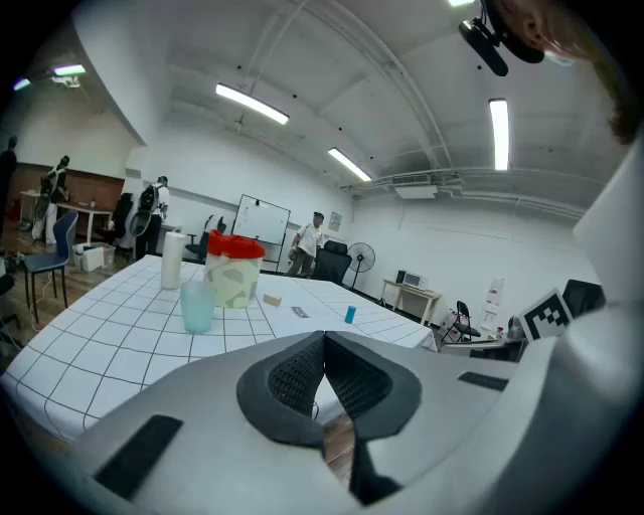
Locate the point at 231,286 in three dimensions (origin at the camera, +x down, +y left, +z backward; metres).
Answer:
(0.083, 0.260, -0.393)

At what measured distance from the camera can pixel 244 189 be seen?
117.48 inches

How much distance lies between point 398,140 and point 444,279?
301.5cm

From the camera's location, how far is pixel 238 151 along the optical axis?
2.71 m

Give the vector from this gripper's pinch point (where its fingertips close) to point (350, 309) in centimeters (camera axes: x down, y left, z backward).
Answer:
(13.6, -9.2, -42.2)

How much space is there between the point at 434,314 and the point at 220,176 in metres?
5.37

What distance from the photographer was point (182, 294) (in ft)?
0.74

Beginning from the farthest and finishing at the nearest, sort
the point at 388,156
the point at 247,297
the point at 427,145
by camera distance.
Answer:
the point at 388,156 > the point at 427,145 > the point at 247,297

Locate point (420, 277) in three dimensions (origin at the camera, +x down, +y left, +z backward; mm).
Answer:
(352, -1718, -2420)

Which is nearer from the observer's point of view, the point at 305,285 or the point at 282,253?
the point at 305,285

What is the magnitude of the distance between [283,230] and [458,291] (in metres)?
4.13

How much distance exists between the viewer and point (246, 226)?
304.1cm

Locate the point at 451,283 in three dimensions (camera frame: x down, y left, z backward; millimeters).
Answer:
(547, -2705, -2632)

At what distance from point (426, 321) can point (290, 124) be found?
16.547 feet

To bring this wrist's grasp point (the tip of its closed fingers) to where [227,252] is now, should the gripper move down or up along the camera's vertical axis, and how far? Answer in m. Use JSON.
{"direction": "up", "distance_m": 0.065}

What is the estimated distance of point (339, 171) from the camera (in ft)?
12.72

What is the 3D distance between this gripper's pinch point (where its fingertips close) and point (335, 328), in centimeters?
40.2

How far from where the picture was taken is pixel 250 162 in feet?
9.56

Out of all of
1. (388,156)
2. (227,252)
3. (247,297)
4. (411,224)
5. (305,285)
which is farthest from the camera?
(411,224)

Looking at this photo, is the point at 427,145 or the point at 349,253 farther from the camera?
the point at 349,253

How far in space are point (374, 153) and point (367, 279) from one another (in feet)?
10.52

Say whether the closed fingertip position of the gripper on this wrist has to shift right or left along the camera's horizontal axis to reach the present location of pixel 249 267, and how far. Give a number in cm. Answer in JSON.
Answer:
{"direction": "left", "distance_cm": 22.5}

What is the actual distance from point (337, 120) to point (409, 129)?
1317 millimetres

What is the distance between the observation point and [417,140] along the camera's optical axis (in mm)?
2187

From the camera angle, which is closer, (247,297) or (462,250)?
(247,297)

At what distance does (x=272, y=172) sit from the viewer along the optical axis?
326.6 centimetres

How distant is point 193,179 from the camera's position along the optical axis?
231.4cm
